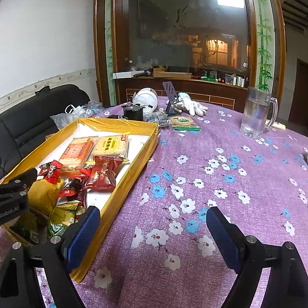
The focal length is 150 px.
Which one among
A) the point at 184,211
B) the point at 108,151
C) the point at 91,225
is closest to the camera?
the point at 91,225

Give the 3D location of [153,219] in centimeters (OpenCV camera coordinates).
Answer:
(-0.1, 7.9, 17.2)

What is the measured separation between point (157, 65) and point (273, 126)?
4.090 ft

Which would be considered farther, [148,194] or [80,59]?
[80,59]

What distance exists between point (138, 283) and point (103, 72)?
181.9cm

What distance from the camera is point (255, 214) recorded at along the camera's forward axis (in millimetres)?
180

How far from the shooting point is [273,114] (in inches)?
14.89

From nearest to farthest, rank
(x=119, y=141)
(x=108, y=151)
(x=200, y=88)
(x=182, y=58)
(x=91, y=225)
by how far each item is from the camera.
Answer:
(x=91, y=225) → (x=108, y=151) → (x=119, y=141) → (x=200, y=88) → (x=182, y=58)

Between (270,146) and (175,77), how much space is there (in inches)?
38.16

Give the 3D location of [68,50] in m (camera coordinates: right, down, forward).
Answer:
(-0.918, -1.159, 1.195)

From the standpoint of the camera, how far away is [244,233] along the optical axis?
0.157 meters

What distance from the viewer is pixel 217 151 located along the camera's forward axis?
0.328 metres

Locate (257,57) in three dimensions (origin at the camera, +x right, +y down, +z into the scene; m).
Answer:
(0.801, -0.775, 0.813)

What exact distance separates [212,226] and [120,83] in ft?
5.047

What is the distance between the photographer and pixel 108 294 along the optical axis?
9.7 cm

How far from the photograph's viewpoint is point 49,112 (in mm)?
1016

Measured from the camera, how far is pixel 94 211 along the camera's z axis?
3.92 inches

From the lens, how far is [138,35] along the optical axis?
1.251 meters

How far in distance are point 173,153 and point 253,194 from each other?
0.574ft

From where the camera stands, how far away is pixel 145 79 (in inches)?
48.48

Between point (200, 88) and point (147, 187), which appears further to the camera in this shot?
point (200, 88)

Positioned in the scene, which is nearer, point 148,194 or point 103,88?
point 148,194

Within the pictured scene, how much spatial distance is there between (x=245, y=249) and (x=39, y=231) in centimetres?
23.1
